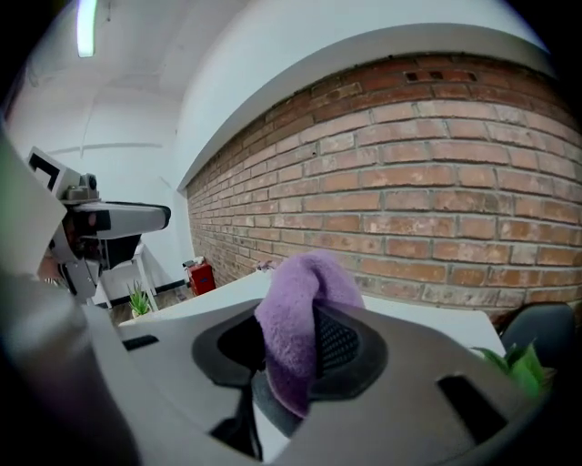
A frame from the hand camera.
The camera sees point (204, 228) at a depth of 48.1 in.
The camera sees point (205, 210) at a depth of 44.9 in.
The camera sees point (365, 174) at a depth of 12.7 in.
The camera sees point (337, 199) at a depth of 15.1 in.
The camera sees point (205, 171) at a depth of 41.6 in.
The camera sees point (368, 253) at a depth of 13.6 in.
